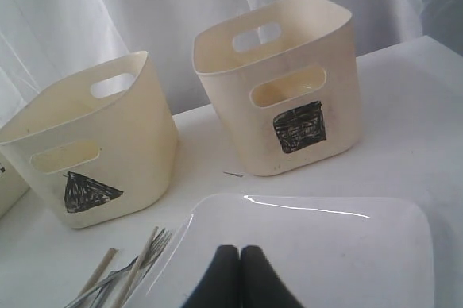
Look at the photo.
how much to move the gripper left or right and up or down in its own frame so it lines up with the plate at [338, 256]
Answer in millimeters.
89 millimeters to the right; 111 millimeters down
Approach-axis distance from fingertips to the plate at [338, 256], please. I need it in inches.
7.2 inches
